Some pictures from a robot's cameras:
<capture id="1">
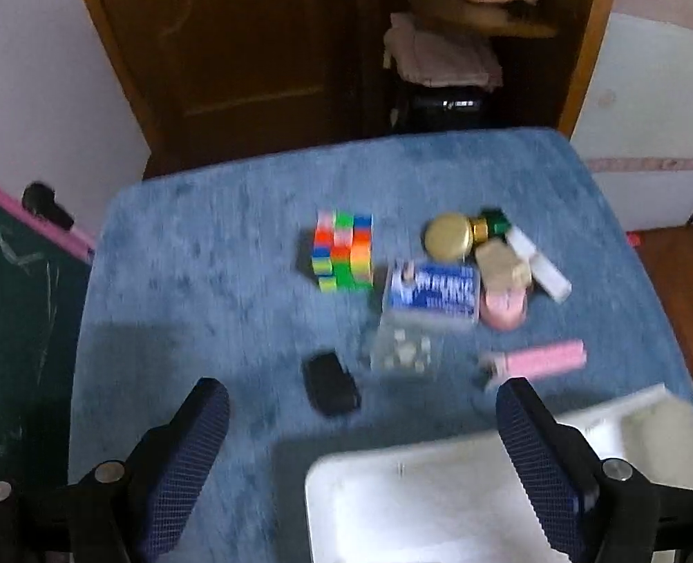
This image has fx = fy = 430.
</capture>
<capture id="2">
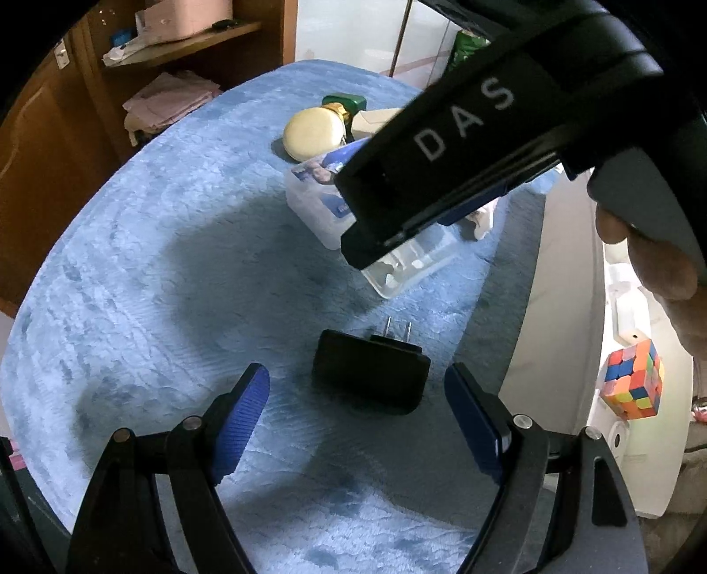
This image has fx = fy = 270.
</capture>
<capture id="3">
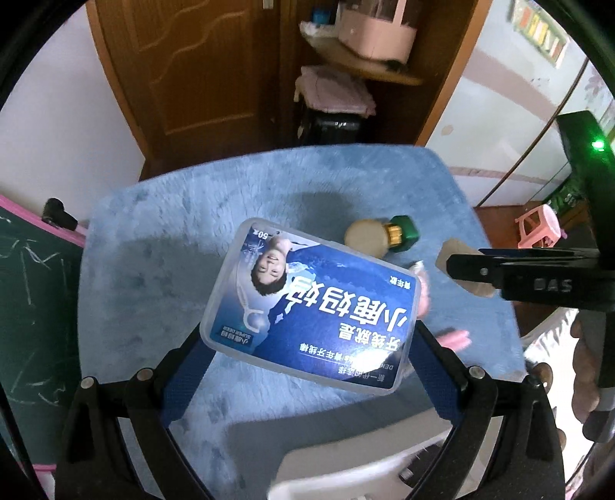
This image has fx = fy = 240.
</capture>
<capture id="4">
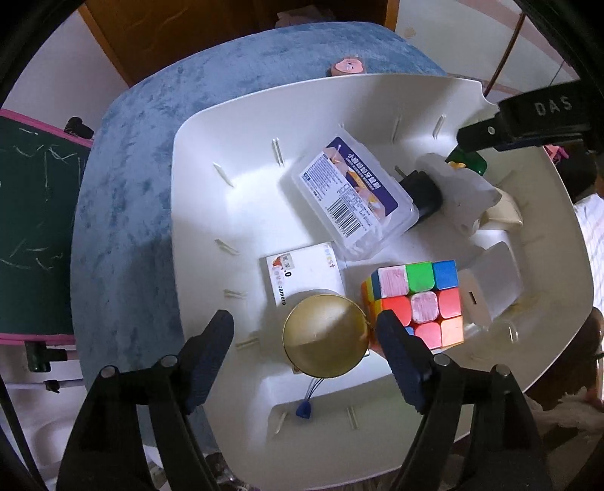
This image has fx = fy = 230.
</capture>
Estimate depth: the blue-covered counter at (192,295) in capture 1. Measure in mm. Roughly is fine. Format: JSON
{"result_mm": 439}
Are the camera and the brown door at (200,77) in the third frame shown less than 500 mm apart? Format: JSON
{"result": false}
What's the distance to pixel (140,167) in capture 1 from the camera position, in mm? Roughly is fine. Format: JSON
{"result_mm": 1401}
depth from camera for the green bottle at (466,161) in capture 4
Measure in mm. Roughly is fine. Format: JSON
{"result_mm": 161}
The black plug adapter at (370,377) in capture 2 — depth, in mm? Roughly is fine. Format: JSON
{"result_mm": 130}
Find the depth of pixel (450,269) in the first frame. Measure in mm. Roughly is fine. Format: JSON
{"result_mm": 393}
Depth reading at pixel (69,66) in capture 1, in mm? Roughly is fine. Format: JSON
{"result_mm": 903}
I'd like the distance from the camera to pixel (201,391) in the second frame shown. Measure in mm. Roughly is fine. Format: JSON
{"result_mm": 133}
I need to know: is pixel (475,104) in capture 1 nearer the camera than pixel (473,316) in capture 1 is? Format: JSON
{"result": false}
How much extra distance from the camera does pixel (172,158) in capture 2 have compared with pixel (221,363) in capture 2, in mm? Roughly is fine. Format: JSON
{"result_mm": 56}
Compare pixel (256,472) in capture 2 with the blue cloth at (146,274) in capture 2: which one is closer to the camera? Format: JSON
{"result": "pixel (256,472) in capture 2"}
